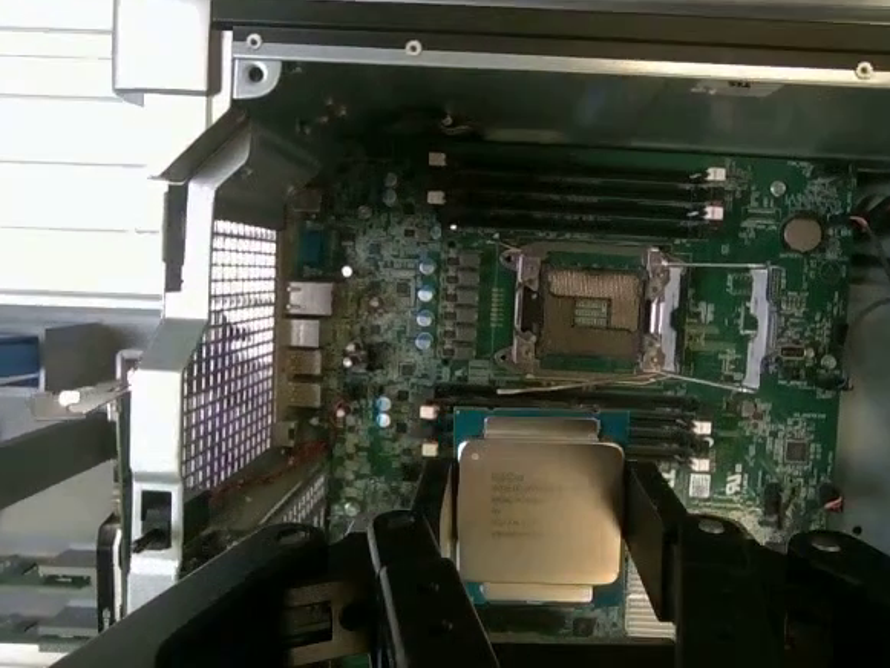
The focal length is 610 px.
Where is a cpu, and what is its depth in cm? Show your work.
Pixel: (539, 521)
Opposite edges: (533, 411), (533, 601)
Span in the image = 601 − 411 = 190 px
True span ≈ 4.4 cm
Depth = focal length × true span ÷ span in the image = 610 × 4.4 ÷ 190 = 14.1 cm
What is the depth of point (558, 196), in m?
0.336
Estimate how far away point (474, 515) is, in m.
0.142
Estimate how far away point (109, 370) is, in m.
0.369
